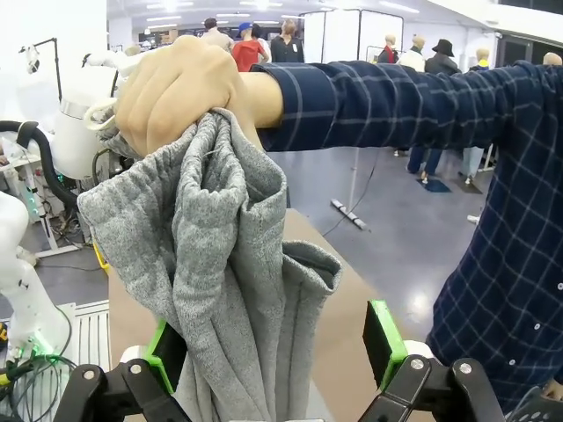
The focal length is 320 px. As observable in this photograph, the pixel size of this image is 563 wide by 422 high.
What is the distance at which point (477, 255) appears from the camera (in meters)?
0.494

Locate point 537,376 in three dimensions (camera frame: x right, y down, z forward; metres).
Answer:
(0.486, 0.302, 0.411)

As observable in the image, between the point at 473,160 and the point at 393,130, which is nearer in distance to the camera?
the point at 393,130

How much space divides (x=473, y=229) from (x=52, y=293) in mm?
3443

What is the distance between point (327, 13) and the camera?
4955 millimetres

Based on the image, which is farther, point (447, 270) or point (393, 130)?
point (447, 270)

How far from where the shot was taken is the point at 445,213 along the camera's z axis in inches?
109.79

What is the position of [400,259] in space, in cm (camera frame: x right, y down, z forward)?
(86.2, 29.9, 221.0)

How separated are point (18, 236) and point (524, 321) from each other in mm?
1027

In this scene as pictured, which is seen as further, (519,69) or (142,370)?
(519,69)

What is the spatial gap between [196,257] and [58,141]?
0.390m

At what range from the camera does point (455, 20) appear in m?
4.163

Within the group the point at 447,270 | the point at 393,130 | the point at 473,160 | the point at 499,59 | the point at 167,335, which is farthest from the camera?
the point at 499,59

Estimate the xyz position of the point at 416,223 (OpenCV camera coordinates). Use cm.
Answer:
(117.4, 4.3, 263.2)

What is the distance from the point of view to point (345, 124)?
324 mm

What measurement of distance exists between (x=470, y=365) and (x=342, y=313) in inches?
23.23

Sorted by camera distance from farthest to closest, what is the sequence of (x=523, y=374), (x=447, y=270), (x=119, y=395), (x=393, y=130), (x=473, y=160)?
(x=473, y=160)
(x=447, y=270)
(x=523, y=374)
(x=393, y=130)
(x=119, y=395)

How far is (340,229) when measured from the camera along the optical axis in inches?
99.68

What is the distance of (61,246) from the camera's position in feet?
6.815

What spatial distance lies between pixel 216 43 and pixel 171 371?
421.1 centimetres

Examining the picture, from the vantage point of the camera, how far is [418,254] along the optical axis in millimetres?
2252

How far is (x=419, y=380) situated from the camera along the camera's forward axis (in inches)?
3.46

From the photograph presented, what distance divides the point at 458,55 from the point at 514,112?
5.622m
